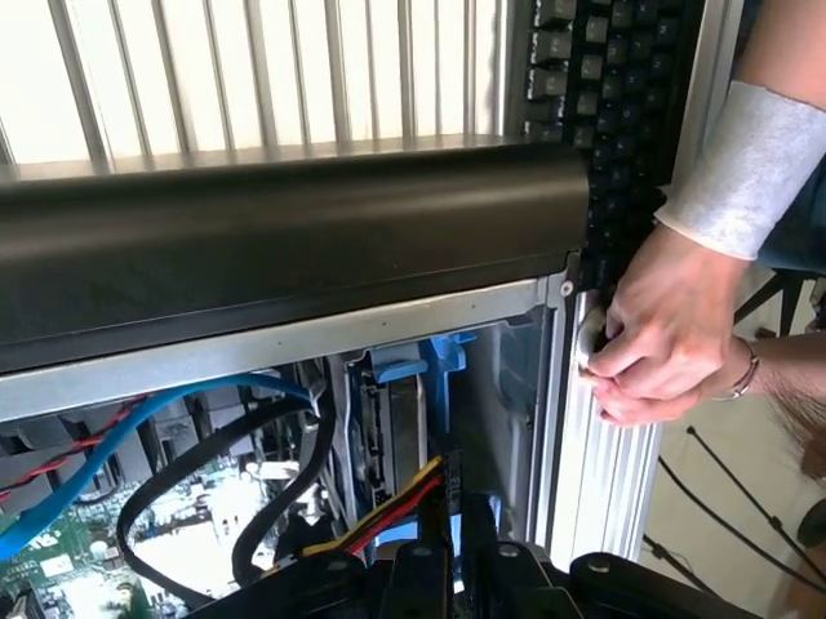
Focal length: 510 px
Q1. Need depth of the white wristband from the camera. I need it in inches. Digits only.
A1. 11.2

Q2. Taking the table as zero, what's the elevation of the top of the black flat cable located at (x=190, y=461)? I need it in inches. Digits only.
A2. 5.7

